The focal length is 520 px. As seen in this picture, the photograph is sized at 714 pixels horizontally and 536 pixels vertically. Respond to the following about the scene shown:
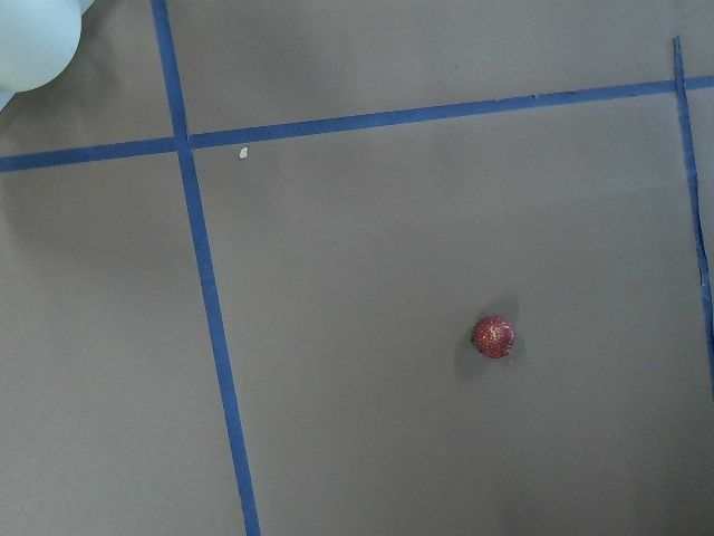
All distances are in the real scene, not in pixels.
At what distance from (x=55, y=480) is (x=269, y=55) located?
1.055ft

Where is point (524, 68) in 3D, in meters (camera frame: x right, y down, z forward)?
(0.129, -0.156, 0.400)

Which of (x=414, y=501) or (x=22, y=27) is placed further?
(x=414, y=501)

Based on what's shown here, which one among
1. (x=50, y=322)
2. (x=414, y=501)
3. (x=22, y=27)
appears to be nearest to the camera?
(x=22, y=27)

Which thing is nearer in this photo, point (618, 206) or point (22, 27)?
point (22, 27)

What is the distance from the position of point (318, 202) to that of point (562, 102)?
21.0 centimetres

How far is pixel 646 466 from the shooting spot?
1.420 feet

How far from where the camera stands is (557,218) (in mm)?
409

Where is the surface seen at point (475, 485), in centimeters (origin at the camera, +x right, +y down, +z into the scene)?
(9.2, 16.6, 40.2)

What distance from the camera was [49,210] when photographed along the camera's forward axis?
33.7 cm

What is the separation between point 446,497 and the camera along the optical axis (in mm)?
398

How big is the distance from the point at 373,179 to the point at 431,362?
144 millimetres

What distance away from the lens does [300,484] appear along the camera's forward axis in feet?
1.232

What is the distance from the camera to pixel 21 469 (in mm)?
338

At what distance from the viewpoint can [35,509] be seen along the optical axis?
0.341 meters

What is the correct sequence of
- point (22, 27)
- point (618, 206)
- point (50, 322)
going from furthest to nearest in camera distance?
point (618, 206) → point (50, 322) → point (22, 27)

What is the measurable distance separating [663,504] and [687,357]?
0.126m

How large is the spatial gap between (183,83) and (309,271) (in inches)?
6.06

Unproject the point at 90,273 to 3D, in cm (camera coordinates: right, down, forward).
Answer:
(-17.6, 0.1, 34.3)

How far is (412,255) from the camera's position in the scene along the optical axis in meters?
0.386

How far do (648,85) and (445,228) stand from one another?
21.1 centimetres

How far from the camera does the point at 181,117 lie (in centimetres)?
35.1

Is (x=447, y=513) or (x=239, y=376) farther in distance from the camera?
(x=447, y=513)
